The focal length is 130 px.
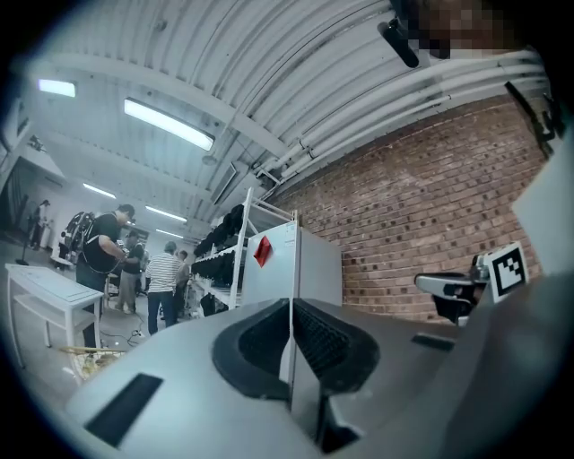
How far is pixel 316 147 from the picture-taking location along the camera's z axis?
4.297 feet

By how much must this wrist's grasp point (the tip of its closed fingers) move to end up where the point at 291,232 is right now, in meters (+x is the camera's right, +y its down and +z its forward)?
(0.008, -0.043, 0.586)

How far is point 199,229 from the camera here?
4091 millimetres

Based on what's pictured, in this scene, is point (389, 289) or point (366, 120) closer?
point (389, 289)

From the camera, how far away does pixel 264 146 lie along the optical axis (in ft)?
4.899

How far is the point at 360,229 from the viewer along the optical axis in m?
1.030

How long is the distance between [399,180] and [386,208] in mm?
263

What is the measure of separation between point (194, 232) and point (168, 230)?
1.104 metres

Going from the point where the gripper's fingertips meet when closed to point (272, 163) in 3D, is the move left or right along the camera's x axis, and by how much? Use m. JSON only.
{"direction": "left", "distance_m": 0.220}

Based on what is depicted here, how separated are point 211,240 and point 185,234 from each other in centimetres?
367.2

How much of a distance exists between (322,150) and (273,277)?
51.76 inches

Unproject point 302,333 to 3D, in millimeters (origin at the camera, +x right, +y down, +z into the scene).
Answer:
(11, 80, 89)

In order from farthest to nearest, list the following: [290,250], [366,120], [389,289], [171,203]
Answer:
[171,203]
[366,120]
[389,289]
[290,250]

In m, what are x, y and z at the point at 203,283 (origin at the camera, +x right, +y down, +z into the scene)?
(-1.290, 0.802, 1.764)

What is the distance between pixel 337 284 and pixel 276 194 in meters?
1.731

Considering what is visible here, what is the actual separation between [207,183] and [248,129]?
1.696 meters

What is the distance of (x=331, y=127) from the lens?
3.446ft

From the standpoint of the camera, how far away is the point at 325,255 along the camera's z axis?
2.750ft

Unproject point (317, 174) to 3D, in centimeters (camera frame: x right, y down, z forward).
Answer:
(35.5, -70.9, 160.5)

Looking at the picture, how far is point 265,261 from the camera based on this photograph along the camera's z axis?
2.572 ft

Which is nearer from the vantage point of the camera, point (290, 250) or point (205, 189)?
point (290, 250)

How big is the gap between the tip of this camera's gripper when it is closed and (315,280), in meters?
0.663

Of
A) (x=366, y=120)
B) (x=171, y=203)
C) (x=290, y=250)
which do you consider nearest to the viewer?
(x=290, y=250)

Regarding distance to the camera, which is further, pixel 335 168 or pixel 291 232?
pixel 335 168

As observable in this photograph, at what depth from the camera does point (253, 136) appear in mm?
1374

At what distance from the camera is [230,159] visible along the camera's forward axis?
1.928 metres

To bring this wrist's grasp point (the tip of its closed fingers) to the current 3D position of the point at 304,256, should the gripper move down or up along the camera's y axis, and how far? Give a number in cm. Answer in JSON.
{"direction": "down", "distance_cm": 8.4}
